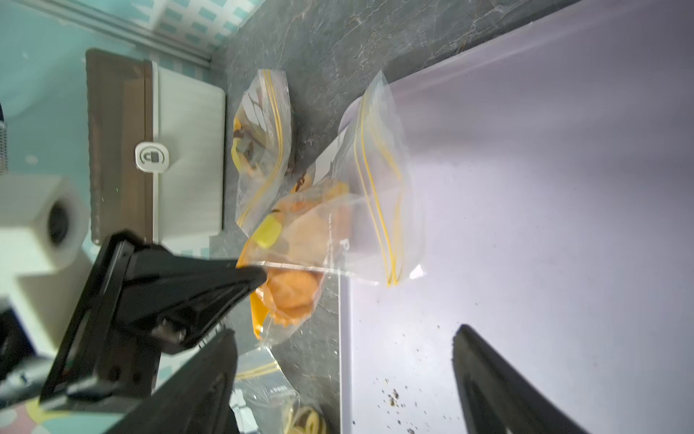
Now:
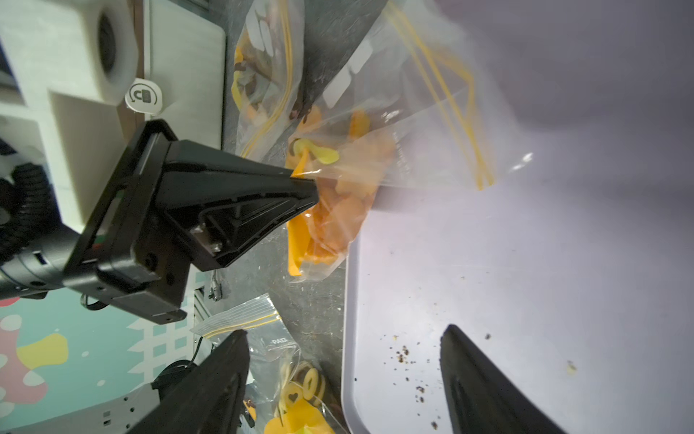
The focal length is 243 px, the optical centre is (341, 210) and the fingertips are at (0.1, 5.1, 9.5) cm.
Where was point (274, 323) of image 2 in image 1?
[274, 372]
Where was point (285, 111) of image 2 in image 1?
[278, 175]
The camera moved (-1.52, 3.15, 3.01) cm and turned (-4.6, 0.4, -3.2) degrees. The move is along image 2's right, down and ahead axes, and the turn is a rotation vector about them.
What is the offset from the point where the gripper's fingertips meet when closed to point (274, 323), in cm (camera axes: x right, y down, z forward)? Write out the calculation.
In image 1: (274, 372)
Lens distortion: small, but non-square pixels can throw off triangulation
Estimated depth ≈ 24.5 cm
Right of the camera ≈ -6.7 cm
Down from the camera ≈ 10.7 cm
From the fingertips = (right, down, depth) - fingertips = (-6.7, 10.7, 24.5) - (0.1, 5.1, 9.5) = (-6.8, 5.6, 15.0) cm
Between the fingers? no
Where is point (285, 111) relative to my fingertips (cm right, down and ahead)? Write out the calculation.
In image 1: (278, 175)
Lens distortion: small, but non-square pixels can throw off triangulation
Estimated depth ≈ 24.7 cm
Right of the camera ≈ -5.7 cm
Down from the camera ≈ -9.3 cm
From the fingertips = (right, down, depth) - fingertips = (-5.7, -9.3, 24.7) - (0.1, 5.1, 9.5) = (-5.8, -14.4, 15.2) cm
Between the fingers? no
